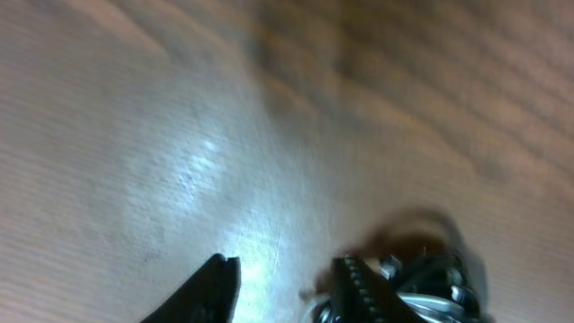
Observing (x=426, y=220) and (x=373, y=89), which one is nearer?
(x=373, y=89)

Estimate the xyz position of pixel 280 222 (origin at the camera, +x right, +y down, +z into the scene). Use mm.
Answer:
(-3, 33, 167)

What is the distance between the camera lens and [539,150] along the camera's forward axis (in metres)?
0.156

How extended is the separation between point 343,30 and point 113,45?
0.102m

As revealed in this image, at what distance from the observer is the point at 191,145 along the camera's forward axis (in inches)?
5.92

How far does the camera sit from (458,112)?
14.8 cm

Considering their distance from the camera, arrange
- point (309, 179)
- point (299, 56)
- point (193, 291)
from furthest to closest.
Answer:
point (309, 179) > point (299, 56) > point (193, 291)

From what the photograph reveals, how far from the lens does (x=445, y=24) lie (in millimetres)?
134

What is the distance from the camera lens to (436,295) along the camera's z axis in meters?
0.158

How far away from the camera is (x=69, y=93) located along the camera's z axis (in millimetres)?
140

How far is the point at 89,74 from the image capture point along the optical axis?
0.450 feet

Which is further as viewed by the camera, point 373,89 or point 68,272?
point 68,272

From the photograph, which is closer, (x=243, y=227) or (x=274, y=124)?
(x=274, y=124)

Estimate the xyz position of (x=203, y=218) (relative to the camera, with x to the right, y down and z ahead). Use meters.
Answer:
(-0.045, 0.031, 0.165)

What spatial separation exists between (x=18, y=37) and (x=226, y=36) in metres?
0.090

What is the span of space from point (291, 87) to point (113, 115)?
8.6cm

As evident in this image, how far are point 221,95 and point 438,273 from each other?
0.143 m

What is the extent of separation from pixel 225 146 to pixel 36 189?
0.337 feet

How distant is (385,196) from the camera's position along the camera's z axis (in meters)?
0.164

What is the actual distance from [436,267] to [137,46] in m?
0.181

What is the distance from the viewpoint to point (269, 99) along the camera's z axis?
143 mm

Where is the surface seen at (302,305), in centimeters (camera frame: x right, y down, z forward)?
(1.0, 9.0, 19.0)

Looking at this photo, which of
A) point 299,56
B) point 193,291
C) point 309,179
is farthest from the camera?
point 309,179
